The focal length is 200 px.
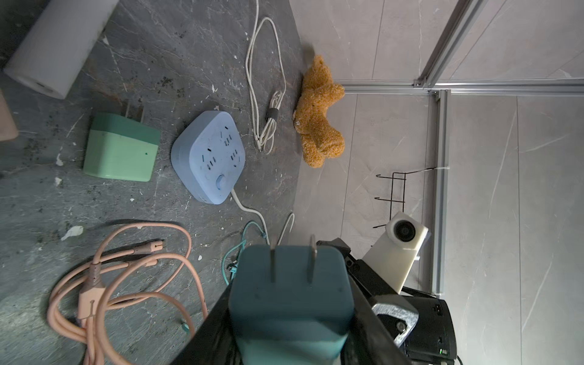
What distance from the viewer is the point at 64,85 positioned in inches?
4.97

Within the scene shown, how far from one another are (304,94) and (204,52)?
401 millimetres

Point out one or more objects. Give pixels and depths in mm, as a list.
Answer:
- blue power strip (208,158): 242 mm

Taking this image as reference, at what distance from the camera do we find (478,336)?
0.571 meters

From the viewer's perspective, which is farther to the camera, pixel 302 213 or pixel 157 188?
pixel 302 213

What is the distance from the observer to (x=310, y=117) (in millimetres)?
591

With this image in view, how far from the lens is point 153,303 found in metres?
0.229

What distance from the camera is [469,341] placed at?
575mm

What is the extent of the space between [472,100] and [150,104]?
91.0 centimetres

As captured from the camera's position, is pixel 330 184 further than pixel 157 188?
Yes

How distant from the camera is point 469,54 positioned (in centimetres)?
58.3

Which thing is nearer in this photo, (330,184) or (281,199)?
(281,199)

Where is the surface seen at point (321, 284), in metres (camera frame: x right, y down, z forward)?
(0.011, 0.037, 0.072)

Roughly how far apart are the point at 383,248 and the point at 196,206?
0.239 m

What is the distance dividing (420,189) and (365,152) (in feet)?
0.697

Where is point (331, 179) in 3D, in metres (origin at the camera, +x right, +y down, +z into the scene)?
(0.153, 0.018, 0.777)

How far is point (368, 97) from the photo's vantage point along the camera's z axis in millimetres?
795

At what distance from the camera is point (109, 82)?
166 millimetres
